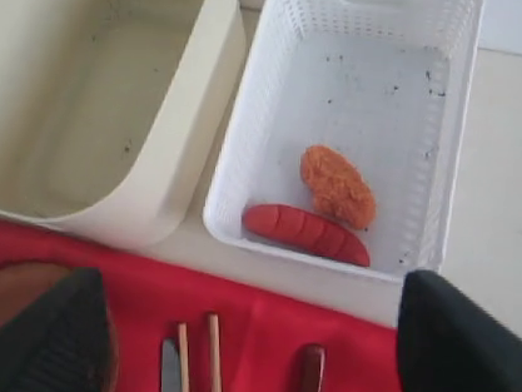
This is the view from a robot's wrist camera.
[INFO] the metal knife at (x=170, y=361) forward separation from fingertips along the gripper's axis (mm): 258
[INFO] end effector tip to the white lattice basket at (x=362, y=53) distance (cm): 41
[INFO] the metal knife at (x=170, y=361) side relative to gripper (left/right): left
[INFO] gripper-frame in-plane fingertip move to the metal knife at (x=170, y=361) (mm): left by 55, then down by 226
